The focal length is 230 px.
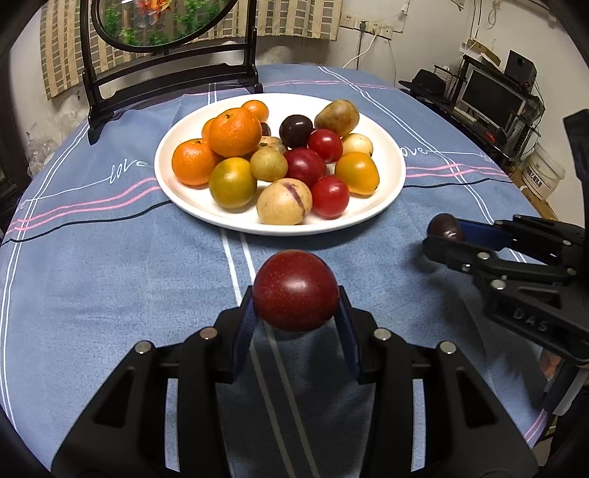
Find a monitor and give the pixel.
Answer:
(490,96)

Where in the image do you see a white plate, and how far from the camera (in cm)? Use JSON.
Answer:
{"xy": [387, 184], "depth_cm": 19.4}

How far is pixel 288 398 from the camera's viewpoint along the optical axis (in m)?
0.104

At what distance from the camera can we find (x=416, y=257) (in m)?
0.172

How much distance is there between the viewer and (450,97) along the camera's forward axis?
1.073 m

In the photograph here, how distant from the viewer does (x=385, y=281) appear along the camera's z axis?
0.157 metres

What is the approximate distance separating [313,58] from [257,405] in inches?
49.52

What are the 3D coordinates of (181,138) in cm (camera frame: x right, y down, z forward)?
(-12.7, -10.7, 21.6)

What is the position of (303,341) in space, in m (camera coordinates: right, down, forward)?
(0.005, 0.066, 0.127)

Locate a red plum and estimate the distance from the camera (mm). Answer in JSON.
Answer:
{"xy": [296, 291], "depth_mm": 95}

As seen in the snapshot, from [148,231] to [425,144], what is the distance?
0.383 m

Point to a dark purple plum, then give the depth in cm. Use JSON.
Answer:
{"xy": [444, 226], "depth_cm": 13.1}

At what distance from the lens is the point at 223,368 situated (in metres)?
0.062

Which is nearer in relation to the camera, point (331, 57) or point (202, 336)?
point (202, 336)

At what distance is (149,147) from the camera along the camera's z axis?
233mm

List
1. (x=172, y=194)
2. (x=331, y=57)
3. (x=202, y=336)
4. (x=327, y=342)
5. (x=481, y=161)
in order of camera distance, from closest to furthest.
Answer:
(x=202, y=336), (x=327, y=342), (x=172, y=194), (x=481, y=161), (x=331, y=57)

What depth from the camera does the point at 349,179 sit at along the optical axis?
7.26 inches

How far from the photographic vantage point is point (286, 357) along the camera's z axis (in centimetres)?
12.0

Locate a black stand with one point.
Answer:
[166,74]

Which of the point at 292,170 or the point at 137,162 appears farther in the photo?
the point at 137,162

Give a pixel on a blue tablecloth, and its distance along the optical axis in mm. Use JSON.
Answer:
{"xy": [110, 276], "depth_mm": 133}

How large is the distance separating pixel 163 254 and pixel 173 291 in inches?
1.29

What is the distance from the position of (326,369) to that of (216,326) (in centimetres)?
7.4
